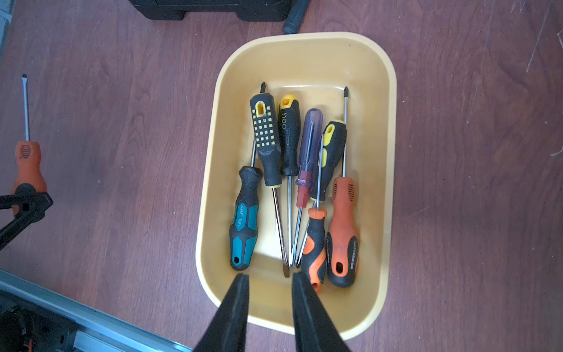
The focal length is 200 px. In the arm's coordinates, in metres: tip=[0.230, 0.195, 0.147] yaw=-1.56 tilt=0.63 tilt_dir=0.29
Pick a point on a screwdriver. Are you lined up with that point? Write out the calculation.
Screwdriver: pixel (343, 243)
Going straight down, the gripper lands at: (296, 238)
Error right in the picture: about 0.046 m
Error up in the picture: about 0.001 m
Picture right, in the arm's axes = (cos(yaw), sin(yaw)) = (cos(-1.56), sin(-1.56)) = (0.011, -1.000)
Picture up, in the arm's axes = (-sin(yaw), cos(yaw)) = (1.000, 0.011)
Move = error right * picture right + error up * picture up = 0.046 * (0.011, -1.000) + 0.001 * (1.000, 0.011) = (0.002, -0.046) m
Goal = tip + move = (0.230, 0.195) + (0.002, -0.046) = (0.232, 0.149) m
Distance to move = sqrt(0.002^2 + (-0.046)^2) = 0.046 m
Lined up (within 0.02 m)? 0.046 >= 0.02, so no
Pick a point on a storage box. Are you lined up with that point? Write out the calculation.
Storage box: pixel (305, 65)
Going straight down, the gripper lands at: (296, 238)
Error right in the picture: about 0.015 m
Error up in the picture: about 0.177 m
Picture right, in the arm's axes = (cos(yaw), sin(yaw)) = (cos(-1.56), sin(-1.56)) = (0.011, -1.000)
Picture up, in the arm's axes = (-sin(yaw), cos(yaw)) = (1.000, 0.011)
Move = error right * picture right + error up * picture up = 0.015 * (0.011, -1.000) + 0.177 * (1.000, 0.011) = (0.177, -0.013) m
Goal = tip + move = (0.230, 0.195) + (0.177, -0.013) = (0.407, 0.182) m
Distance to move = sqrt(0.177^2 + (-0.013)^2) = 0.177 m
Lined up (within 0.02 m)? 0.177 >= 0.02, so no
